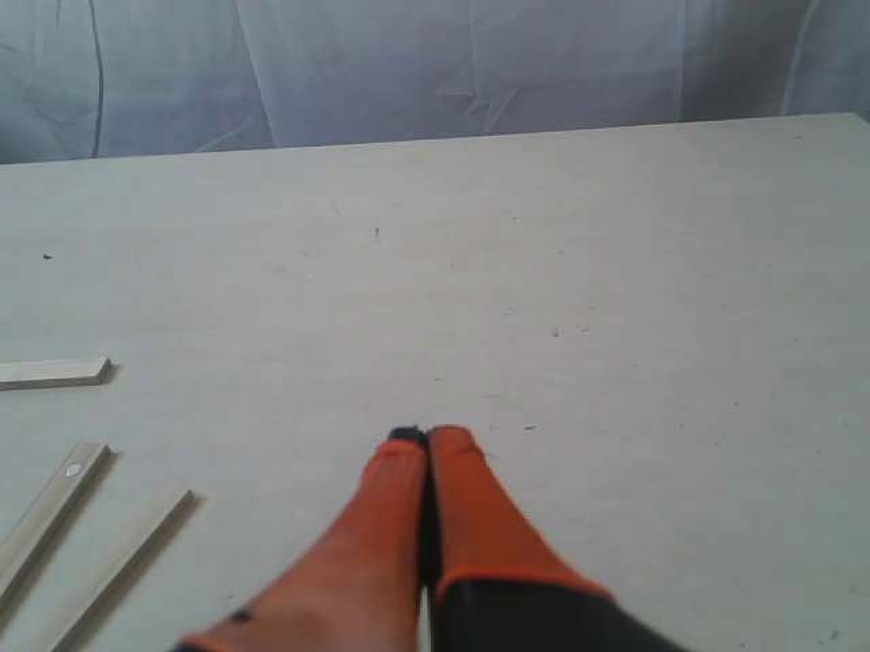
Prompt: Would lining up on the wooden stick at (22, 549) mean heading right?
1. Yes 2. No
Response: 2.

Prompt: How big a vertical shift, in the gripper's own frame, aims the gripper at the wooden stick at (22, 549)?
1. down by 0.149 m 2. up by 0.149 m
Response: 1.

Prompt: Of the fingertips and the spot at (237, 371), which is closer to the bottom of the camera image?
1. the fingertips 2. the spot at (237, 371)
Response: 1.

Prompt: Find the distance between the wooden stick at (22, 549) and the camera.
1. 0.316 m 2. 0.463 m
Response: 1.

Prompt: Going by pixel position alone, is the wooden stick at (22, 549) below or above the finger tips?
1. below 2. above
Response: 1.

